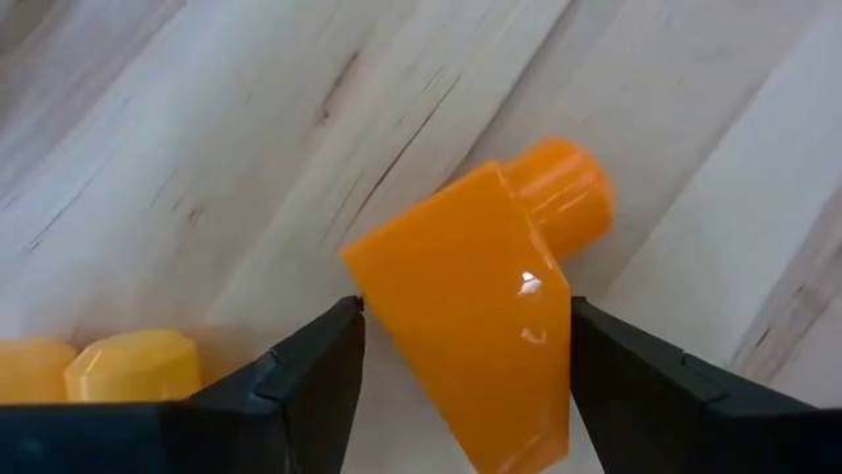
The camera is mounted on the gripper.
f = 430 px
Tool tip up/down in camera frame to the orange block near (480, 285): Up
